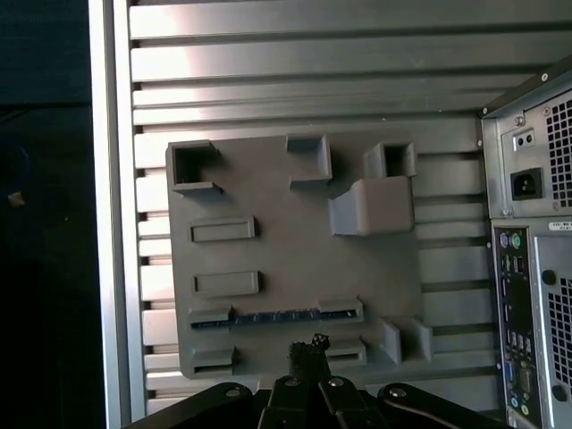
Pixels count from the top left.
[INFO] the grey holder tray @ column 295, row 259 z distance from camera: 12.2 inches
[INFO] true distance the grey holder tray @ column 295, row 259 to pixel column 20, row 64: 51.7 inches
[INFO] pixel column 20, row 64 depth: 44.8 inches
